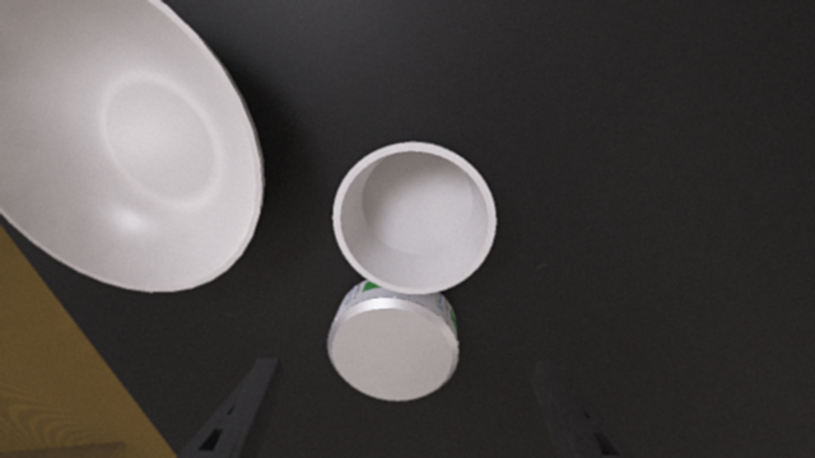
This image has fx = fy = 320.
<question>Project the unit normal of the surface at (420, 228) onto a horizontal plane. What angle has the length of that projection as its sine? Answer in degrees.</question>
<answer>0</answer>
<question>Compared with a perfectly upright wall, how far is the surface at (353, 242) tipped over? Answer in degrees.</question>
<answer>7</answer>
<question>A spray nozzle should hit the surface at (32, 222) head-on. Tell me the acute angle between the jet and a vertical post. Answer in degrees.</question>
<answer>70</answer>
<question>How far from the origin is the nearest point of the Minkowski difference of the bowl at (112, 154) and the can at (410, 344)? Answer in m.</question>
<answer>0.067</answer>
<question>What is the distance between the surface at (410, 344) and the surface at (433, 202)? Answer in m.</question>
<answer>0.089</answer>
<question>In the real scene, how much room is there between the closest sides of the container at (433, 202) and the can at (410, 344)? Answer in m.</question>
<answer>0.009</answer>
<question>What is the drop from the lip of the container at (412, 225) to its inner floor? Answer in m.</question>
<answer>0.033</answer>
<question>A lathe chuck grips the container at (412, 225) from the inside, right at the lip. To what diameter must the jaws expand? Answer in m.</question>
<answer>0.077</answer>
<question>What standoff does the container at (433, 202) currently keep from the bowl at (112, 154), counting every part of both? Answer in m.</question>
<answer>0.036</answer>
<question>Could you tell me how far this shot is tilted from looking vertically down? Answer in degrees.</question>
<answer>24</answer>
